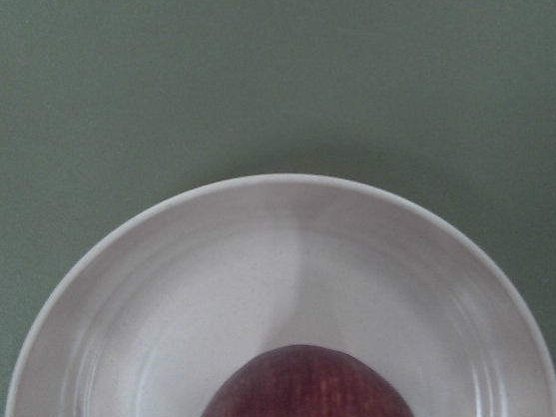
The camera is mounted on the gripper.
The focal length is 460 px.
Query: Along the viewing direction, how far away is the plate at x=291, y=264? Report lengths in meters.
Result: 0.185 metres
Query: Find the real distance, not the image one, between the apple at x=306, y=399 and the spot at x=203, y=134. Report lengths in meters.
Result: 0.108 metres
Query: i need the depth for the spot at x=22, y=295
Report lengths in meters.
Result: 0.192 metres
